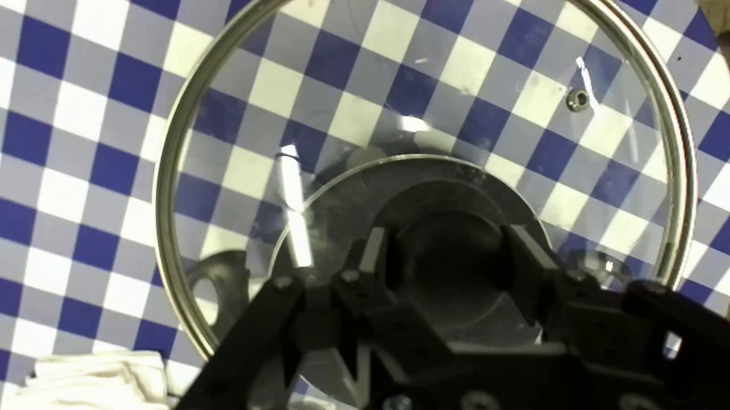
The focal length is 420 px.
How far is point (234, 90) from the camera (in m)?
0.394
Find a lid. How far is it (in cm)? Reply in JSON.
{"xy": [353, 98], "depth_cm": 40.1}
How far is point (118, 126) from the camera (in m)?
0.398
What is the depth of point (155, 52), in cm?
38.1
